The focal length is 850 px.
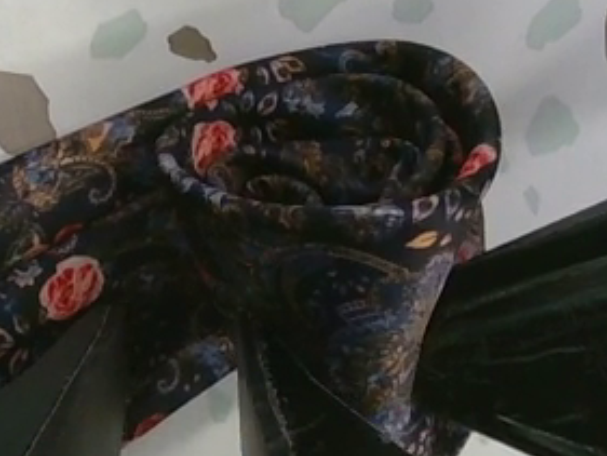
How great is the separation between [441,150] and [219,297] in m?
0.044

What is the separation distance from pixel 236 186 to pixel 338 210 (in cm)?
4.0

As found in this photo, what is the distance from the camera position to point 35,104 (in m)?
0.138

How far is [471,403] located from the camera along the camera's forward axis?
0.116 meters

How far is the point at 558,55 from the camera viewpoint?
215 mm

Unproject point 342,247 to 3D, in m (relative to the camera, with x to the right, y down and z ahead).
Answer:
(0.005, 0.002, 0.111)

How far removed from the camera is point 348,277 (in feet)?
0.368

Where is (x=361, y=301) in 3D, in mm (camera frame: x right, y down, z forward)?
(7, 10, 113)

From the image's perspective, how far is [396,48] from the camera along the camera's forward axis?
0.150 metres

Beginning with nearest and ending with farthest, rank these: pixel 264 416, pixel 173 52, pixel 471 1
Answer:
pixel 264 416 < pixel 173 52 < pixel 471 1

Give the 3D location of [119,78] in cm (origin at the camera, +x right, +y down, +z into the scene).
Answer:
(-3.3, -2.6, 14.6)

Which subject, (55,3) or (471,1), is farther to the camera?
(471,1)

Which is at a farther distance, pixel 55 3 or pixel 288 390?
pixel 55 3

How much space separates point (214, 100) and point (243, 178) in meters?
0.016

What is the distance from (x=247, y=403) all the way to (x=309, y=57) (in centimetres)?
7.0

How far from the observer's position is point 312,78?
152 mm

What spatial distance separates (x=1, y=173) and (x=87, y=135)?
0.054 ft

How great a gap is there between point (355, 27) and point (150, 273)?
0.068 meters

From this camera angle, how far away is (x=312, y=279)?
0.376 ft

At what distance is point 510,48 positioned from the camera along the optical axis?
20.4 centimetres

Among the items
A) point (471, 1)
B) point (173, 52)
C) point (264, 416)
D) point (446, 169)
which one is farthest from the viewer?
point (471, 1)

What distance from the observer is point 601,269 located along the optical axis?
107mm
